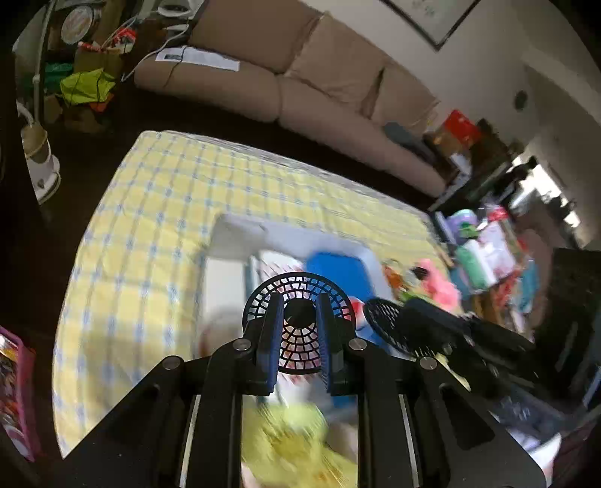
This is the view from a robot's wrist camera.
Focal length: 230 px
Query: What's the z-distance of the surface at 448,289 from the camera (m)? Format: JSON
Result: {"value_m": 0.408}
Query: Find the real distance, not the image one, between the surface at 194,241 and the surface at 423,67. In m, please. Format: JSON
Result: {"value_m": 2.113}
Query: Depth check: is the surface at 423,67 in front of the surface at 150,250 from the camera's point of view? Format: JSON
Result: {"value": false}
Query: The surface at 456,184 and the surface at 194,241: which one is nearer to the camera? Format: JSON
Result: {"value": "surface at 194,241"}
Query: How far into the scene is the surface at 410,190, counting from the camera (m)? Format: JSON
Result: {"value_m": 1.282}
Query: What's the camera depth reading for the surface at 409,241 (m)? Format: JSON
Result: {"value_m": 0.520}
